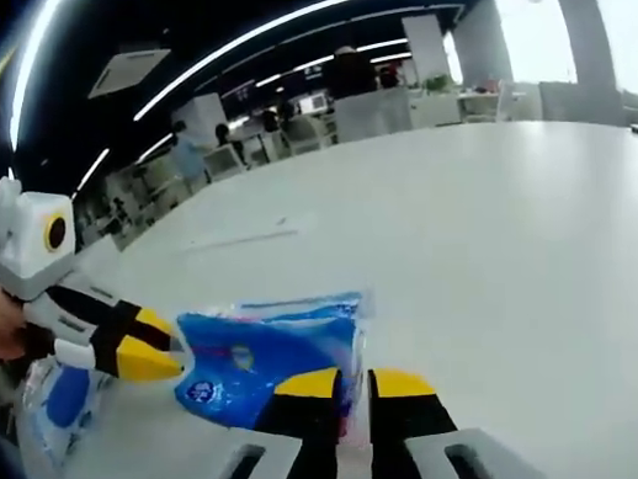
1. Between the spot at pixel (x=336, y=95) and the spot at pixel (x=485, y=379), what's closest to the camera?
The spot at pixel (x=485, y=379).
2. Check which of the spot at pixel (x=361, y=307) and the spot at pixel (x=391, y=94) is farther from the camera.
The spot at pixel (x=391, y=94).
3. Depth reading at the spot at pixel (x=444, y=254)?
19.8 cm.
4. Give me the range from the camera to the spot at pixel (x=336, y=195).
40.2 cm.
5. Work out how far the spot at pixel (x=209, y=363) is from the camera's viewpoint.
15.7 cm.
6. Checking: how far is the spot at pixel (x=336, y=195) from the spot at pixel (x=485, y=379)?
33.9 cm.
